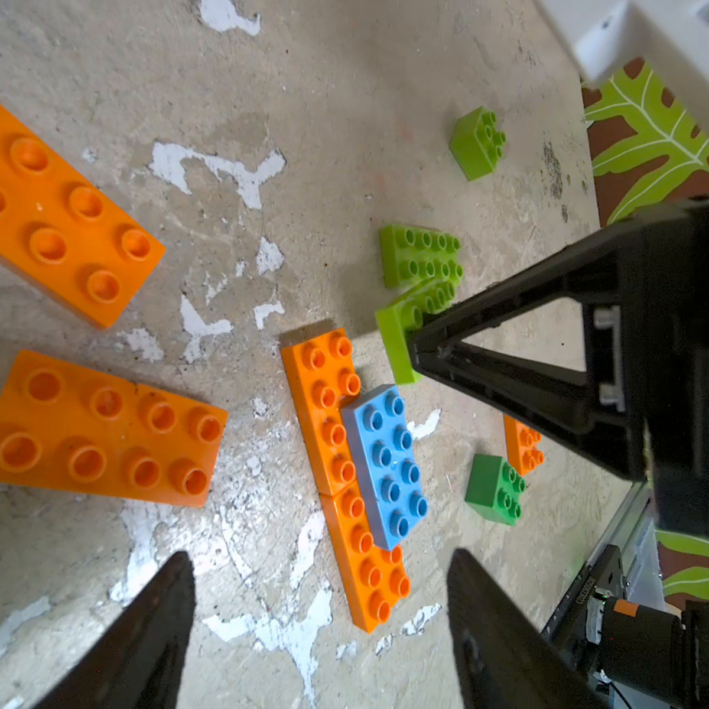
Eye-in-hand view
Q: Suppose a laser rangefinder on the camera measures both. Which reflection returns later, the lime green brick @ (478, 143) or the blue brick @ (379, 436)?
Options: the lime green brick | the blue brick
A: the lime green brick
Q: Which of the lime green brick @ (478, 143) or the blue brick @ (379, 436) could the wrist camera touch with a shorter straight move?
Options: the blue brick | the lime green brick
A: the blue brick
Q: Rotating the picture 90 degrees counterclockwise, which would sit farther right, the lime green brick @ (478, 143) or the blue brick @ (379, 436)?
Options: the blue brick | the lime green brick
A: the blue brick
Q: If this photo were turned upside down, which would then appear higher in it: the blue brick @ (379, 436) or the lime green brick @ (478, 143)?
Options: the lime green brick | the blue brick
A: the blue brick
